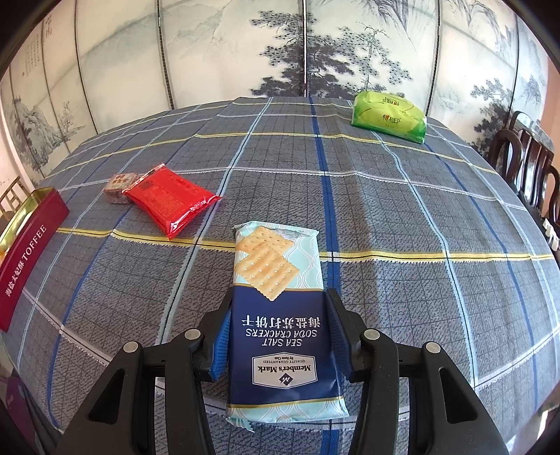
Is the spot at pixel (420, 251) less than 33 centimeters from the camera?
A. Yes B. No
A
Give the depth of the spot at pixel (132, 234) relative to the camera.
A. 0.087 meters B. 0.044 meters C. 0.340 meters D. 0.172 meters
D
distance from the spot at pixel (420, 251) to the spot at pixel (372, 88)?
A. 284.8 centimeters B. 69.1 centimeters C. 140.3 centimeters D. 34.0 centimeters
B
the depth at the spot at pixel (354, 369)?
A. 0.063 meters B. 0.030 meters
A
